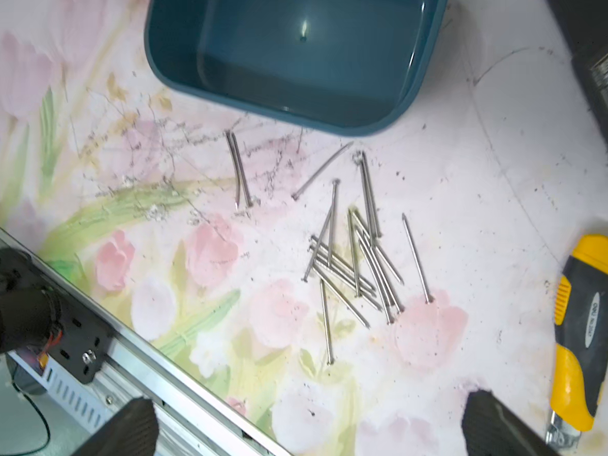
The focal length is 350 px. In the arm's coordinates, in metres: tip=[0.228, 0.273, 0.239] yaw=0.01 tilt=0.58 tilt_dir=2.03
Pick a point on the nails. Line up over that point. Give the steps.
Nails: at (354, 262)
Where the gripper would land: (377, 291)
Offset right in the image ≈ -0.021 m
Offset up in the image ≈ 0.023 m
Image right, in the arm's axes = (cos(yaw), sin(yaw)) = (cos(0.01), sin(0.01)) = (1.000, 0.010)
Image up, in the arm's axes = (-sin(yaw), cos(yaw)) = (-0.010, 1.000)
Move = offset right × image right + offset up × image up = -0.021 × (1.000, 0.010) + 0.023 × (-0.010, 1.000) = (-0.021, 0.023) m
Target = tip + move = (0.228, 0.273) + (-0.021, 0.023) = (0.207, 0.296) m
Distance to move = √((-0.021)² + 0.023²) = 0.031 m
Lined up before moving (within 0.02 m)? 0.031 ≥ 0.02, so no
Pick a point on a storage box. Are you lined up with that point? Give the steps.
Storage box: at (174, 19)
Where the gripper would land: (377, 291)
Offset right in the image ≈ -0.184 m
Offset up in the image ≈ 0.234 m
Image right, in the arm's axes = (cos(yaw), sin(yaw)) = (cos(0.01), sin(0.01)) = (1.000, 0.010)
Image up, in the arm's axes = (-sin(yaw), cos(yaw)) = (-0.010, 1.000)
Move = offset right × image right + offset up × image up = -0.184 × (1.000, 0.010) + 0.234 × (-0.010, 1.000) = (-0.186, 0.232) m
Target = tip + move = (0.228, 0.273) + (-0.186, 0.232) = (0.042, 0.505) m
Distance to move = √((-0.186)² + 0.232²) = 0.297 m
Lined up (within 0.02 m)? 0.297 ≥ 0.02, so no
